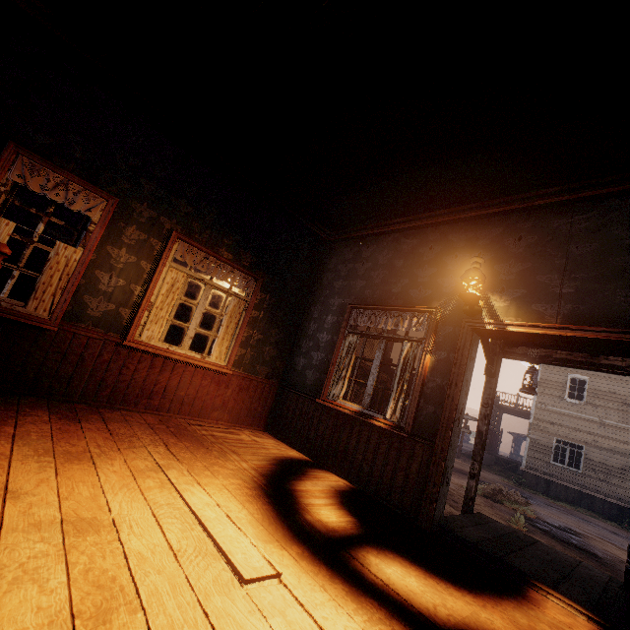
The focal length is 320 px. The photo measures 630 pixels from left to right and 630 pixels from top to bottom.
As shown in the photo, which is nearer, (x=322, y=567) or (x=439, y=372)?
(x=322, y=567)

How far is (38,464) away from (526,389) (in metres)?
5.77

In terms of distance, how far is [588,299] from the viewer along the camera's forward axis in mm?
3051

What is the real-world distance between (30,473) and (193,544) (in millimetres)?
1171

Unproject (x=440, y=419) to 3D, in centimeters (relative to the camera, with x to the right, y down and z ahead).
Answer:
(141, 117, 353)

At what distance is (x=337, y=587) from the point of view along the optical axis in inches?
73.3

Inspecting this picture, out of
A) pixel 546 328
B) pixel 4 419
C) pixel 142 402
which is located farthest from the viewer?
pixel 142 402

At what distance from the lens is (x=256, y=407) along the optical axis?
17.7 feet

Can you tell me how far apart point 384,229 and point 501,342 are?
2.65m

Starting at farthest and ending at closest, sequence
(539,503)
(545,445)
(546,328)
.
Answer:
1. (545,445)
2. (539,503)
3. (546,328)

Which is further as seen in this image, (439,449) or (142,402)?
(142,402)

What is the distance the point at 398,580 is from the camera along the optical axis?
7.04ft

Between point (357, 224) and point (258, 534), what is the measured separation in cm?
483

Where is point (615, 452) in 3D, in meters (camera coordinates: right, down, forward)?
(16.57, 7.57, 17.36)

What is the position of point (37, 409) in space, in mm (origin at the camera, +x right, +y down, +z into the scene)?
(-2789, 946, 3170)

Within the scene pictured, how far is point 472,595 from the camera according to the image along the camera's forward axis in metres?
2.27

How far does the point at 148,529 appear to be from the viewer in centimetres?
184

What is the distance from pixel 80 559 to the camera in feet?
4.79

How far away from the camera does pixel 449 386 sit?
3584 millimetres

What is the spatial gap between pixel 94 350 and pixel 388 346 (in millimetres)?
37730

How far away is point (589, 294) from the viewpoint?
120 inches

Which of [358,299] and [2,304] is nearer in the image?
[2,304]

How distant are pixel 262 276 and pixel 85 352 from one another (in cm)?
270
